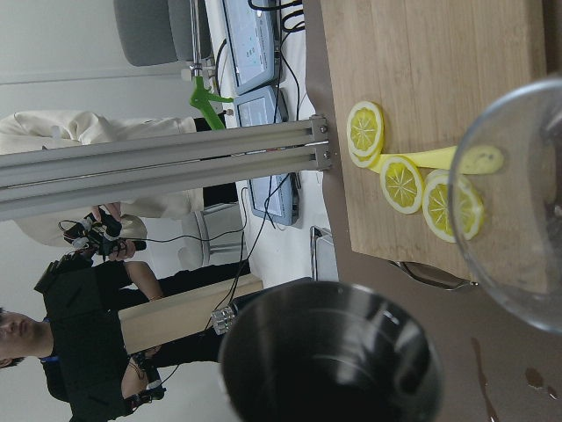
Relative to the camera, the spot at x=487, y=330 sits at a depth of 36.5 centimeters.
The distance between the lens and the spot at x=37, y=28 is 200.5 centimeters.
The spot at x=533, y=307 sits 10.9 centimeters from the camera.
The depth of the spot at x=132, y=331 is 105.2 centimeters.
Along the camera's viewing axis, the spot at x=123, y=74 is 220.3 centimeters out.
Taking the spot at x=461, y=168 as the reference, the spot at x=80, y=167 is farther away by 29.2 centimeters.
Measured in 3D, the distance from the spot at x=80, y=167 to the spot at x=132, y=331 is 75.2 centimeters.
